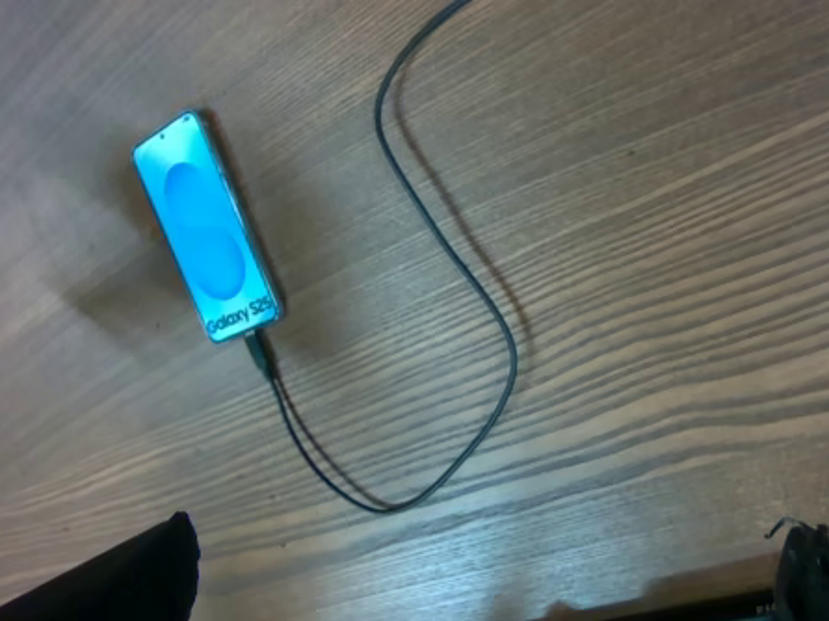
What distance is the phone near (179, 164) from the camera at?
approx. 39.8 cm

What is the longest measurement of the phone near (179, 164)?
approx. 14.3 cm

